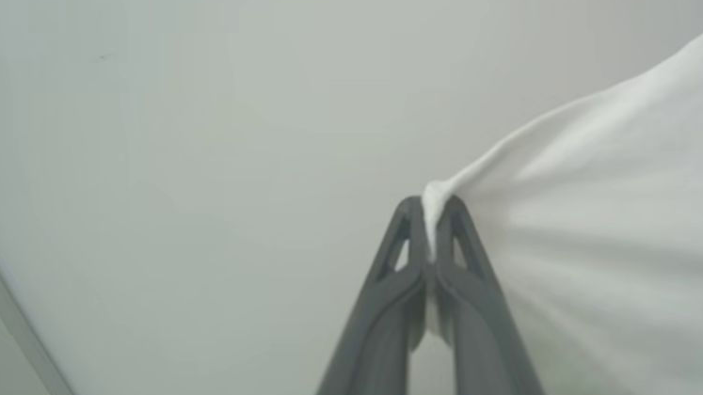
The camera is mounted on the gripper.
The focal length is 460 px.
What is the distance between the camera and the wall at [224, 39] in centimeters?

56

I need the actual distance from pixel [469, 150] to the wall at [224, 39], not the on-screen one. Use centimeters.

32

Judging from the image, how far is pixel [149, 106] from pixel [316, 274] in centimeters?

30

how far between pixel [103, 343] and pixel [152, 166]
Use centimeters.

27

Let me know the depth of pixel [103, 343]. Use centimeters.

72

